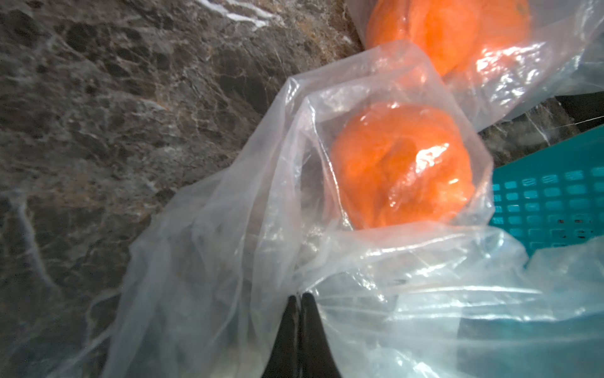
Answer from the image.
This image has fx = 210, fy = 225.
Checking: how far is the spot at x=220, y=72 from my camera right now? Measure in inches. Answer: 4.8 in from the camera.
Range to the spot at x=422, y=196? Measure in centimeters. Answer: 8.8 cm or so.
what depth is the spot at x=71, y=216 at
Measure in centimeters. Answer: 8.5 cm.
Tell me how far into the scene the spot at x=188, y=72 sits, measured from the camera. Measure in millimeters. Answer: The spot at x=188, y=72 sits about 114 mm away.
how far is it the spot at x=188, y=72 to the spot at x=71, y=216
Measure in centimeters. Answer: Estimated: 8.1 cm.
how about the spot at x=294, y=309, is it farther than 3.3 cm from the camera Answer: yes
